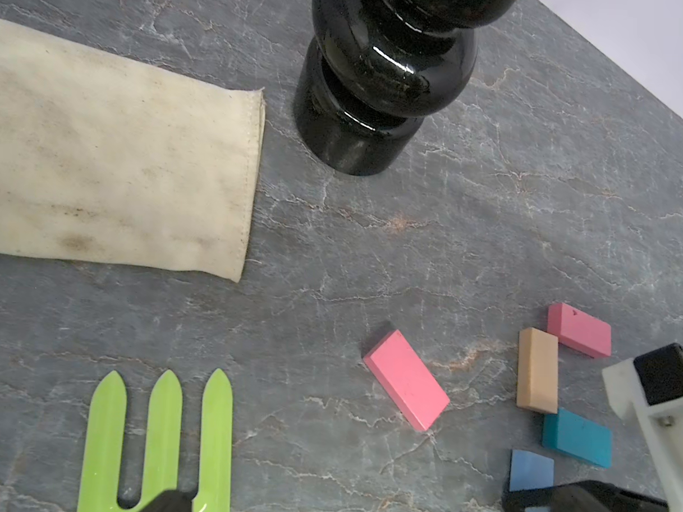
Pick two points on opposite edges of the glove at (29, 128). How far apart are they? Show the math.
Real size ≈ 13.1 cm
Edge pixels: (10, 255), (45, 33)
Apparent size = √((45 − 10)² + (255 − 33)²) = 225 px
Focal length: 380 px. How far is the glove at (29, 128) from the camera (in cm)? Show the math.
Depth = focal length × real size / apparent size = 380 × 13.1 / 225 = 22.1 cm
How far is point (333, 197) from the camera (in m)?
0.281
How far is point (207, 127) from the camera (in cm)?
25.1
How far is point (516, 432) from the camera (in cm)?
29.5
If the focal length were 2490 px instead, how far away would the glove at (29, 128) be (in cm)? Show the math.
Depth = focal length × real size / apparent size = 2490 × 13.1 / 225 = 145.0 cm
